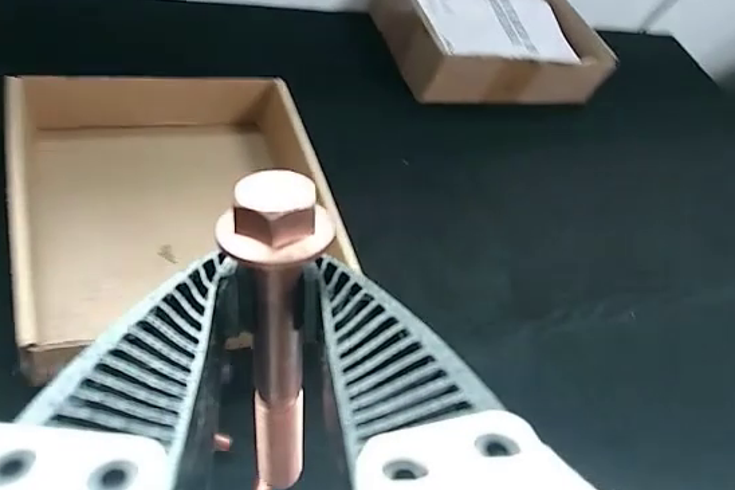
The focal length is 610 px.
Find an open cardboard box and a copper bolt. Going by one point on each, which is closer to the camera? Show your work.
Open cardboard box: pixel (136, 198), depth ~ 33.4 cm
Copper bolt: pixel (274, 226), depth ~ 11.1 cm
Compare the depths: 11.1 < 33.4
Closer: copper bolt
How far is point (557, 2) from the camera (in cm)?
62.2
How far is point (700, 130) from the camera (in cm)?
68.0
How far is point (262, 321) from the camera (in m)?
0.12
